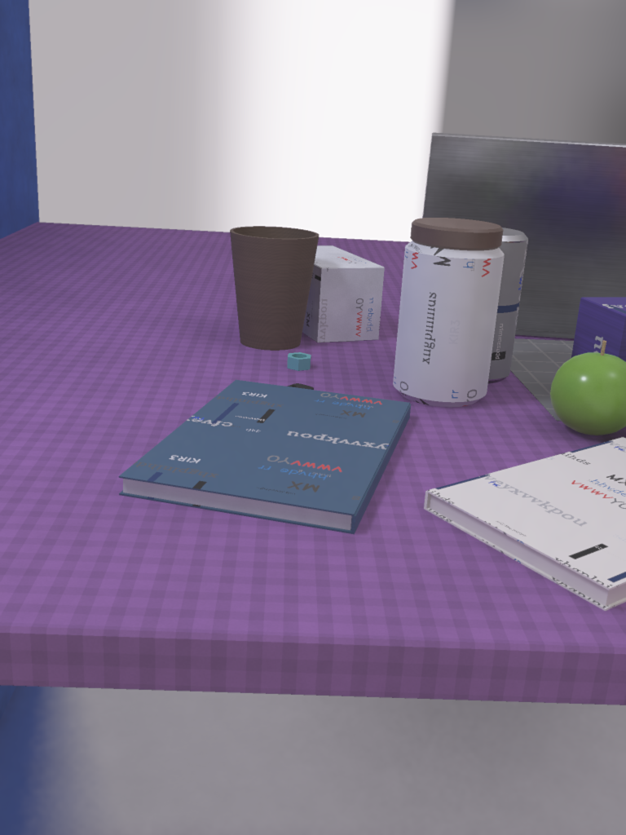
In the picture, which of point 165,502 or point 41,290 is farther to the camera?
point 41,290

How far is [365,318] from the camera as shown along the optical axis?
0.83 metres

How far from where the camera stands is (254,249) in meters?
0.75

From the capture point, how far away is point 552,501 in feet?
1.59

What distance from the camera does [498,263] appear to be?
0.64 meters

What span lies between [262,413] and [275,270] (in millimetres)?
204

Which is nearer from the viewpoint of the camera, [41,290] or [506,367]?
[506,367]

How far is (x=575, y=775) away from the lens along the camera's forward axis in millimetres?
1342

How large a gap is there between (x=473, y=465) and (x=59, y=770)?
1.00 m

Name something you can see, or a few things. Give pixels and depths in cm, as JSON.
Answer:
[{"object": "book", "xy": [552, 518], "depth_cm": 46.3}, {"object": "nut", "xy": [298, 361], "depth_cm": 73.1}]

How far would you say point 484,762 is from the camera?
135.9cm

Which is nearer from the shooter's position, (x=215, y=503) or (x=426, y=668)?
(x=426, y=668)

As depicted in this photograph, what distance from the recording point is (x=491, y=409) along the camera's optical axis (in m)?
0.67

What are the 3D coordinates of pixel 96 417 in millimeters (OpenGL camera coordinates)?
(-149, 0, -601)

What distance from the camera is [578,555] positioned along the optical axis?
42.5cm

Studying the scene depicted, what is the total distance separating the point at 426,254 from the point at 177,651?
1.205 ft

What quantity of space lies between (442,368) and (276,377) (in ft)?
0.46

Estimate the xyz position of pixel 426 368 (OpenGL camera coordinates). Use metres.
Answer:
(0.085, 0.037, -0.653)
